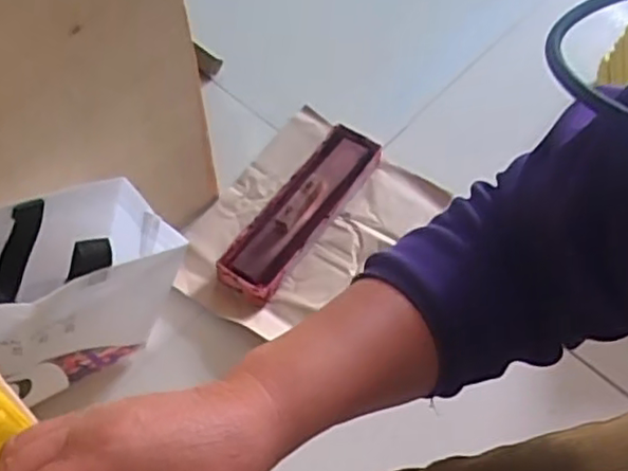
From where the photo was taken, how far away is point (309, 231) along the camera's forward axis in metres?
0.964

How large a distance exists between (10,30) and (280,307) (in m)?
0.486

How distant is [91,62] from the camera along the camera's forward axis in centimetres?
67.8

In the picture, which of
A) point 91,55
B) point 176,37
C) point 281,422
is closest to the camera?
point 281,422

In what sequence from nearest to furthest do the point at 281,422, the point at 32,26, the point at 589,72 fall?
the point at 281,422, the point at 32,26, the point at 589,72

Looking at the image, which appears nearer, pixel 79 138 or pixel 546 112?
pixel 79 138

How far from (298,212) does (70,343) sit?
36.0cm

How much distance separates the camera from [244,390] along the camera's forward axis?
1.032 feet

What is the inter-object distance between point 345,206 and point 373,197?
51mm

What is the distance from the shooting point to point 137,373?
89.0cm

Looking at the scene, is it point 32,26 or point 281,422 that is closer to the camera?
point 281,422

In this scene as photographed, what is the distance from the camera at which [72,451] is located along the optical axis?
26.7cm

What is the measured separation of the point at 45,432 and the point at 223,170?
3.354ft

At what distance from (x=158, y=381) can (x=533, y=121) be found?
0.845 meters

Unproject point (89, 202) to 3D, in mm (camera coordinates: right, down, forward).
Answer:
(-243, -35, 731)

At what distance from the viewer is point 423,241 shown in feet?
1.253

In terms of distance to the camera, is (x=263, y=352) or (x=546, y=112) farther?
(x=546, y=112)

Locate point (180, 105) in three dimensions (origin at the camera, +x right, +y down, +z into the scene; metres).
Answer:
(-0.159, -0.152, 0.816)

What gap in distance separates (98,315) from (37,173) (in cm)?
16.0

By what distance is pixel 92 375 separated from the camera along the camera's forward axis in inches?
31.99

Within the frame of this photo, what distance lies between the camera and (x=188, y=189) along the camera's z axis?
0.933 metres

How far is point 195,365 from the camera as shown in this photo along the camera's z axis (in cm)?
93.3

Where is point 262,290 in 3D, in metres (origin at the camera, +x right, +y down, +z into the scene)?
(-0.069, 0.074, 0.901)
